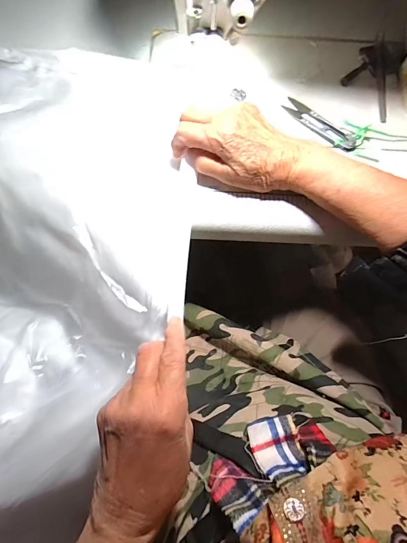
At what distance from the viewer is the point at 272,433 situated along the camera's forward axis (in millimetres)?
290

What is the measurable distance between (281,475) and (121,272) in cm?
22.3

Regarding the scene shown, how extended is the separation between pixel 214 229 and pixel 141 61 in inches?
9.68

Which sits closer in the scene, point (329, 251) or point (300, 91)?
point (300, 91)

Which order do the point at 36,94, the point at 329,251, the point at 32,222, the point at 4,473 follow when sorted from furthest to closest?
the point at 329,251 > the point at 36,94 > the point at 32,222 > the point at 4,473

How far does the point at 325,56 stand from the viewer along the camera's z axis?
39.2 cm

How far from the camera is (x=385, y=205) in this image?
10.45 inches

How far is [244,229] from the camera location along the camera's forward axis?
330mm

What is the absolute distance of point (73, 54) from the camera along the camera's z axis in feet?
1.232

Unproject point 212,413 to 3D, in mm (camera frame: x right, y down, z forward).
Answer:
(11, 169, 356)

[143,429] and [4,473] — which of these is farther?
[4,473]

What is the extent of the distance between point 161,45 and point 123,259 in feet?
0.984

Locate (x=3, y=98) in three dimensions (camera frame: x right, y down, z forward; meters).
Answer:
(-0.220, -0.190, 0.330)

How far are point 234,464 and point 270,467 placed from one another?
0.117 ft

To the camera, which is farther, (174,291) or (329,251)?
(329,251)

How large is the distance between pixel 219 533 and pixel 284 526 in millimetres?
91

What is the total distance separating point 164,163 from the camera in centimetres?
33.0

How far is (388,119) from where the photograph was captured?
1.173ft

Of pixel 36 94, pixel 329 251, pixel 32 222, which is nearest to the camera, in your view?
pixel 32 222

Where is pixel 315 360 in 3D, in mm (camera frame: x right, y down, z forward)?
(162, 129, 434)

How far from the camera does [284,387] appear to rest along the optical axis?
37.3 cm

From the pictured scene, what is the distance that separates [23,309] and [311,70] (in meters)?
0.451

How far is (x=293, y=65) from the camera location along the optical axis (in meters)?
0.387
